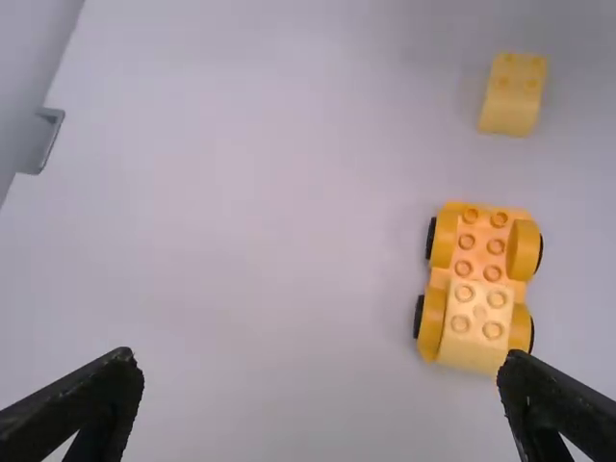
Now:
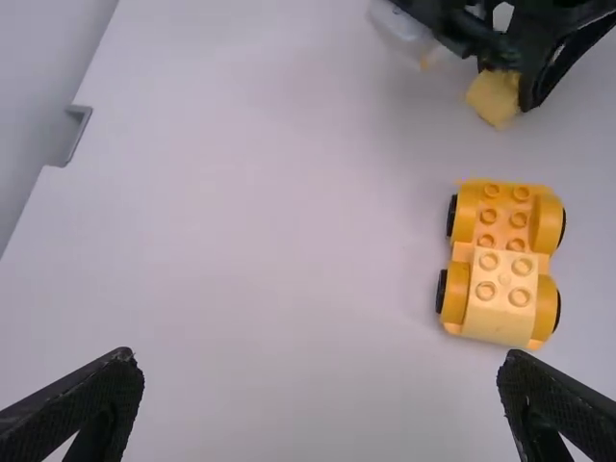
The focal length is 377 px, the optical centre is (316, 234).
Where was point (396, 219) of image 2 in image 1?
[375, 239]
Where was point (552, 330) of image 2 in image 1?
hidden
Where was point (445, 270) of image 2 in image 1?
[422, 296]
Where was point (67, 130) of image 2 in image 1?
[40, 133]
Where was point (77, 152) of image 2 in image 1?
[50, 159]
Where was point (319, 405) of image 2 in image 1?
[295, 427]
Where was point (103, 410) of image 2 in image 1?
on the gripper
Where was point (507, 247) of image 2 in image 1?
[484, 274]
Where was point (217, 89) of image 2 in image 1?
[194, 96]
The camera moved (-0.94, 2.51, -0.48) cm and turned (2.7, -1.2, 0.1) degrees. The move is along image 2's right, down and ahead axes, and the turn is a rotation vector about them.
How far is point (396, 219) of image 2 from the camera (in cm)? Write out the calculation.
Match in image 1: (375, 239)
Lens distortion: small
Without the rotation = (375, 239) rotated by (-2.7, 1.2, -0.1) degrees = (383, 257)
Parallax in y = 257 - 219 = 38 px
Pixels from centre = 257 - 234 = 23 px
Depth = (focal length * move down - pixels from centre * move ahead) / parallax = (377 * 2.51 - 23 * (-0.48)) / 38 = (946.27 - (-11.04)) / 38 = 957.31 / 38 = 25.2 cm
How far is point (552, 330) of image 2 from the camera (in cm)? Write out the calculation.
Match in image 1: hidden, so can't triangulate
Depth ~ 19.2 cm
